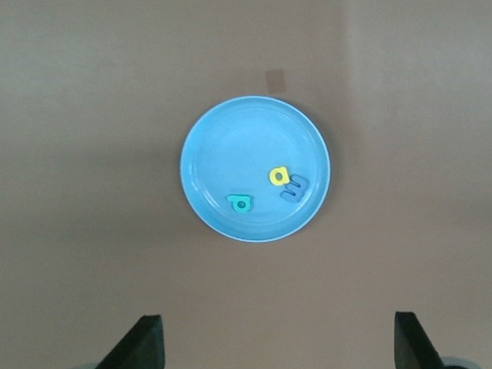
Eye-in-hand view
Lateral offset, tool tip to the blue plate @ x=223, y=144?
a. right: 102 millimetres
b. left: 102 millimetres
b.
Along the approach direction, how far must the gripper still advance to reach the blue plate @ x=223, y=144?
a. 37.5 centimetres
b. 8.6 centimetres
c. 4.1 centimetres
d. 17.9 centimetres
a.
